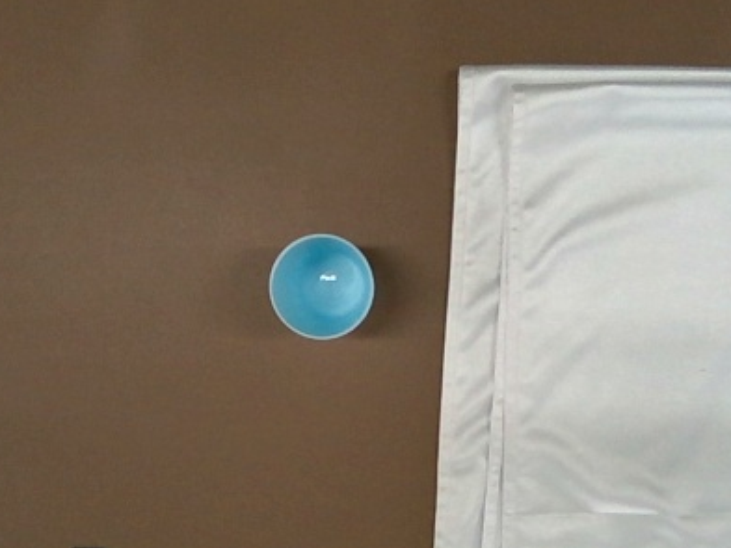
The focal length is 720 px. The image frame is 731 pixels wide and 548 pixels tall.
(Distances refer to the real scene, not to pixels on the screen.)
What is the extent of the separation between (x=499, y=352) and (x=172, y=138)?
32.8 cm

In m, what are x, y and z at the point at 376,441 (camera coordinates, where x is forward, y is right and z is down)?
(0.603, 0.010, 0.142)

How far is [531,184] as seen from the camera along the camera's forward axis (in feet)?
1.947

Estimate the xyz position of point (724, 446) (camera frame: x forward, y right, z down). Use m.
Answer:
(0.582, 0.296, 0.143)

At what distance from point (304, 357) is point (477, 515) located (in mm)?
197

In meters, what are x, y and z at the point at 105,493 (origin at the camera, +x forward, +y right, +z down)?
(0.616, -0.227, 0.191)

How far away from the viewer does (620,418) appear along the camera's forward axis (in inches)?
23.15

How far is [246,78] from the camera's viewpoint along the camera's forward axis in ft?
2.011

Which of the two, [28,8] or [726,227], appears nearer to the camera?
[726,227]

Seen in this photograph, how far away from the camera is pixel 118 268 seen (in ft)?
2.028

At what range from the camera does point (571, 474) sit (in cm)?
59.0

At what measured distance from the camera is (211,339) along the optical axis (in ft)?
2.010

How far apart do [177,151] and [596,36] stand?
0.358 meters

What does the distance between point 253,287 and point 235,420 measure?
0.379 feet

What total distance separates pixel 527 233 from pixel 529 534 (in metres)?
0.252

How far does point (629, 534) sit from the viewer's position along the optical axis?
1.924 feet

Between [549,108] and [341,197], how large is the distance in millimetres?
184

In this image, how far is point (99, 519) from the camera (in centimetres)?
61.6

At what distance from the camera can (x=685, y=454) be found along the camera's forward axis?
584 mm
